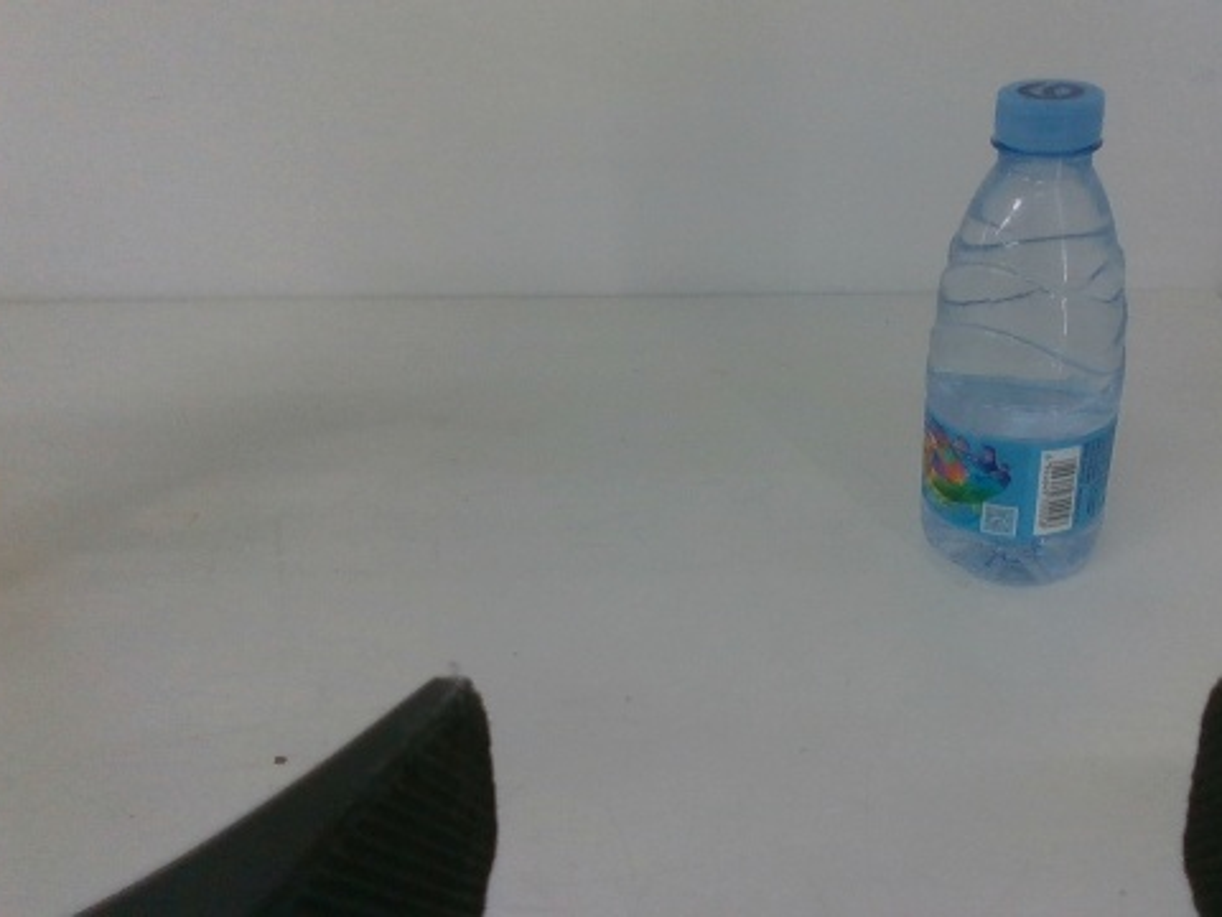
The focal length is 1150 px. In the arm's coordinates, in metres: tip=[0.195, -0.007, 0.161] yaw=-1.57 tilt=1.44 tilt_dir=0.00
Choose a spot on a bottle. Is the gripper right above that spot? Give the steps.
Bottle: pixel (1027, 340)
Where the gripper would land: below the image
Error right in the image ≈ 0.069 m
Error up in the image ≈ 0.243 m
Image right, in the arm's axes = (cos(yaw), sin(yaw)) = (cos(-1.57), sin(-1.57)) = (0.001, -1.000)
Image up, in the arm's axes = (-sin(yaw), cos(yaw)) = (1.000, 0.001)
Move = error right * image right + error up * image up = 0.069 * (0.001, -1.000) + 0.243 * (1.000, 0.001) = (0.243, -0.069) m
New position = tip + move = (0.195, -0.007) + (0.243, -0.069) = (0.438, -0.076) m
Length of the move = sqrt(0.243^2 + (-0.069)^2) = 0.253 m
Lined up (within 0.02 m)? 0.253 >= 0.02, so no
